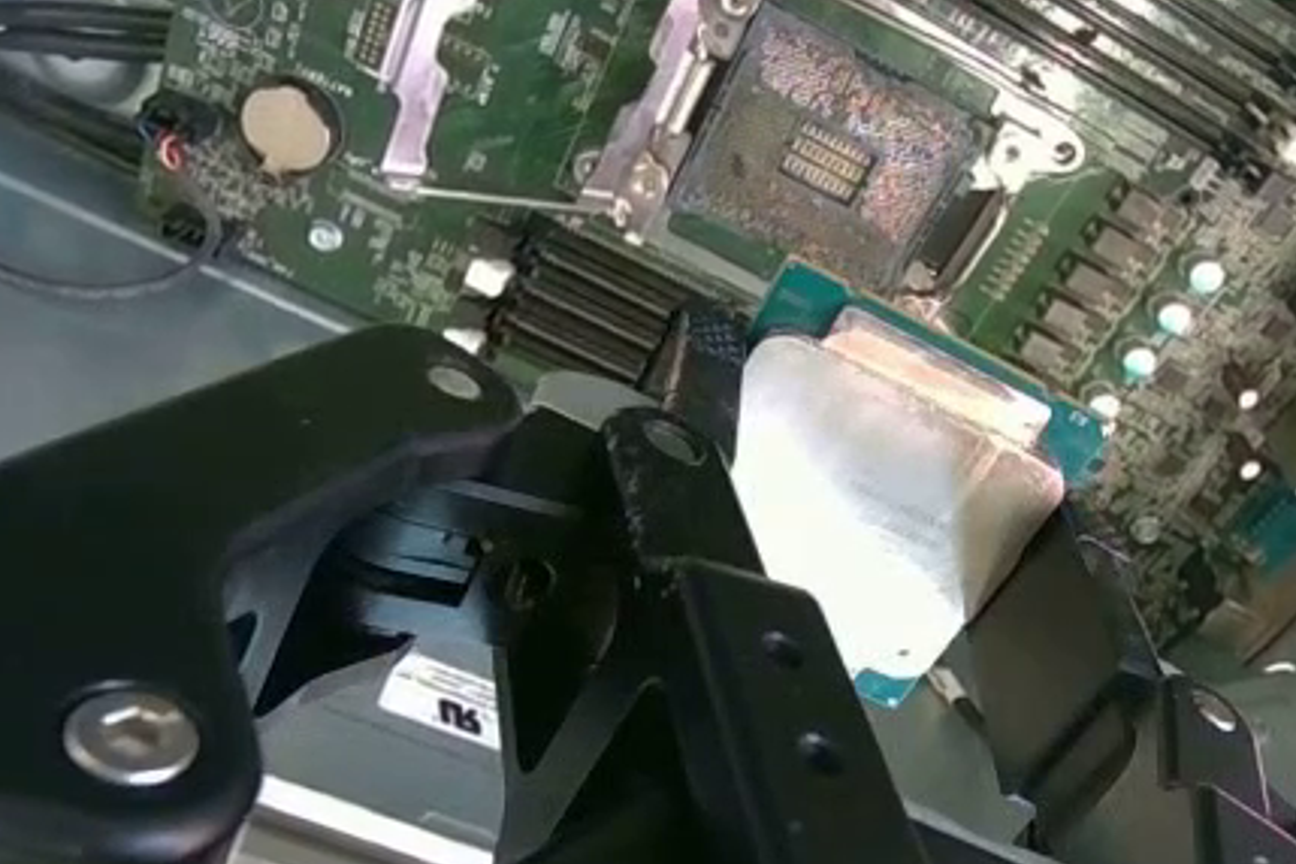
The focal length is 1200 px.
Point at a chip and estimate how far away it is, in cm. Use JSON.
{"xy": [829, 158], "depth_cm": 27.5}
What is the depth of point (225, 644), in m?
0.069
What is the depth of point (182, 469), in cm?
7.9
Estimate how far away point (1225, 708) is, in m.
0.121
